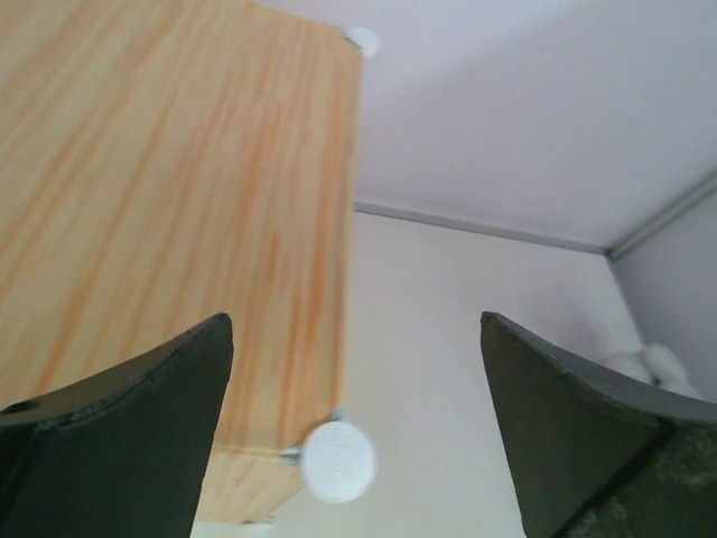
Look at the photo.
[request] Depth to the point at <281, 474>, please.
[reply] 231mm
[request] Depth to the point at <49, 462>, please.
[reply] 63mm
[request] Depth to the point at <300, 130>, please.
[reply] 340mm
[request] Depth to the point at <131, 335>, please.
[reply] 212mm
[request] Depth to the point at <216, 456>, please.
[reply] 206mm
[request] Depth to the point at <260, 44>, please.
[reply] 383mm
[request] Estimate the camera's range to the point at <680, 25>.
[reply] 530mm
